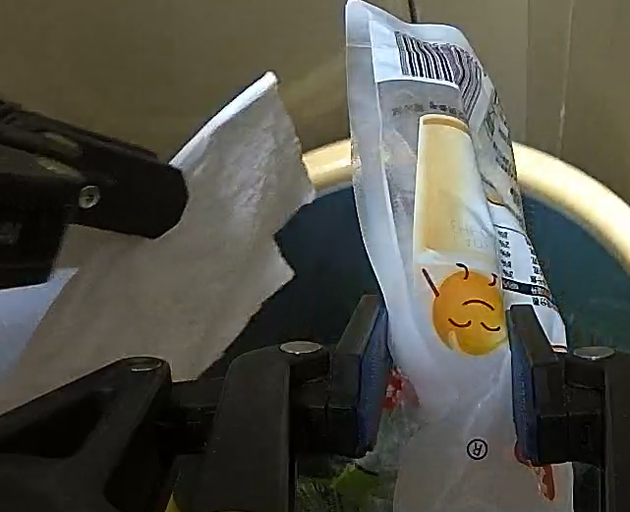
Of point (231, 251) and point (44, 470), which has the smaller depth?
Point (44, 470)
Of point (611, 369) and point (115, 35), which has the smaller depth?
Point (611, 369)
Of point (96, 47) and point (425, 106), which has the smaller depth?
Point (425, 106)
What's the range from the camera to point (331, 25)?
363 mm
